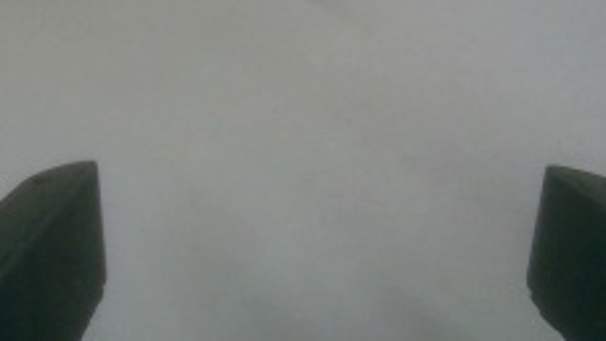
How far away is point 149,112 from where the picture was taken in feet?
0.62

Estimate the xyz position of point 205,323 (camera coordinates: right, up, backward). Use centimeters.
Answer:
(-2.7, -4.1, -15.5)

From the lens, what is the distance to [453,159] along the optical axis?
18.2 centimetres

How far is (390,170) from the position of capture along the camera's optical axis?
0.590ft

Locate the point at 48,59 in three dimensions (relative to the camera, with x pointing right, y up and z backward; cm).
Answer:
(-9.2, 4.0, -20.1)

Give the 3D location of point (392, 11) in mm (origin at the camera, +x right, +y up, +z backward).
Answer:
(33, 59, -213)

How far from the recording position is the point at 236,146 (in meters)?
0.18

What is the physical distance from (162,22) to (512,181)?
0.435ft

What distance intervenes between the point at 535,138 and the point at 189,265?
0.11 metres

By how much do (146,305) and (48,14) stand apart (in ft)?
0.40

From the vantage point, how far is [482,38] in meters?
0.21

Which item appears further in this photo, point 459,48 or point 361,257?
point 459,48

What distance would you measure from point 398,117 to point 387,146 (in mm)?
12

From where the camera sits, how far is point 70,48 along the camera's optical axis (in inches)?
7.99

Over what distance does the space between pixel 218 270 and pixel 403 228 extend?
0.06 metres

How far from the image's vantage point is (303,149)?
0.18 m

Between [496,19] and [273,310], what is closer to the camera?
[273,310]

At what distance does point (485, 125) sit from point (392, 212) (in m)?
0.04

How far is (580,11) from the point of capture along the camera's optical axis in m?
0.21

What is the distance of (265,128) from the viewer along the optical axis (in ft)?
0.61
